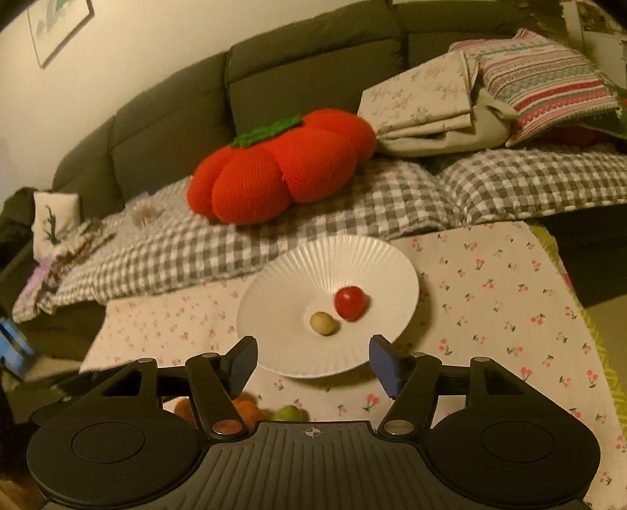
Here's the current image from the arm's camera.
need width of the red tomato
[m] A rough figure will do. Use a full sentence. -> The red tomato is roughly 0.04 metres across.
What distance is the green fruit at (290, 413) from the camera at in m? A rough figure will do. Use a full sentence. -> The distance between the lens and the green fruit at (290, 413) is 0.25 metres.
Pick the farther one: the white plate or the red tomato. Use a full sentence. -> Between the white plate and the red tomato, the more distant from the lens is the white plate.
